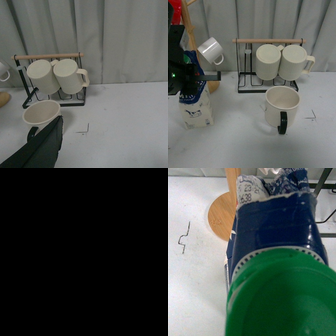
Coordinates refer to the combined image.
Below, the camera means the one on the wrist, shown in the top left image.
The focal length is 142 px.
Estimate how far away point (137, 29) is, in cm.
48.9
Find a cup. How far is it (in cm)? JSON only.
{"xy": [41, 112], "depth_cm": 40.9}
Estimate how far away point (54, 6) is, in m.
0.436
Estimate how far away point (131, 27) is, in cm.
48.4
